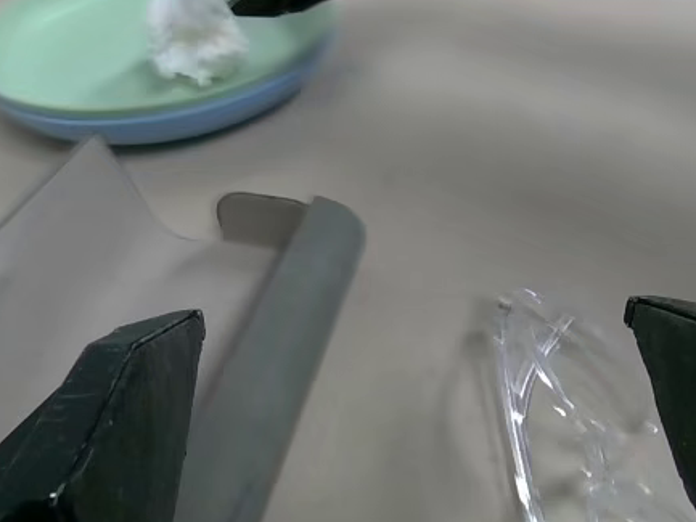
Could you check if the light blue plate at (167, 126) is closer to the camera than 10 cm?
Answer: no
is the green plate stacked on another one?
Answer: yes, on a blue one
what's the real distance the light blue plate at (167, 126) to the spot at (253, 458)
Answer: 16.5 cm
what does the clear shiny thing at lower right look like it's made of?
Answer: thin clear plastic
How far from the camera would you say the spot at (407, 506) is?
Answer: 16.8 cm
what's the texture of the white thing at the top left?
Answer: crumpled and fluffy
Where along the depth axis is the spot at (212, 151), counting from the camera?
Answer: 28.0 cm
